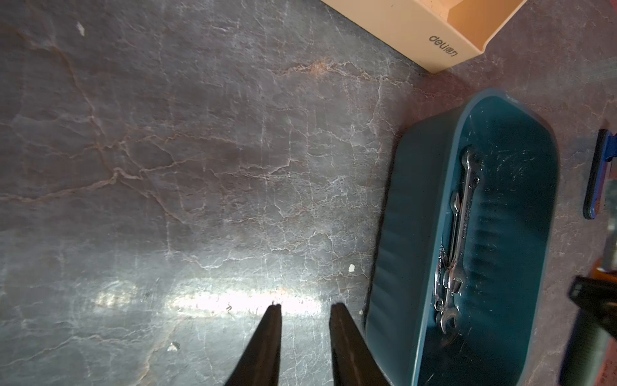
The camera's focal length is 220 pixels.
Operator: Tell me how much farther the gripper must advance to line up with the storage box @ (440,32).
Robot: Estimated 14 cm.
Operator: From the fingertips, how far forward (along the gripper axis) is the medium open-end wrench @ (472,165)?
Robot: About 17 cm along the axis.
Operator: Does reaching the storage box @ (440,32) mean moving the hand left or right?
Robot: Confirmed: right.
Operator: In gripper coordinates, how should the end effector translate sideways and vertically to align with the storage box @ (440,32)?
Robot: The gripper should go 10 cm to the right and 11 cm up.
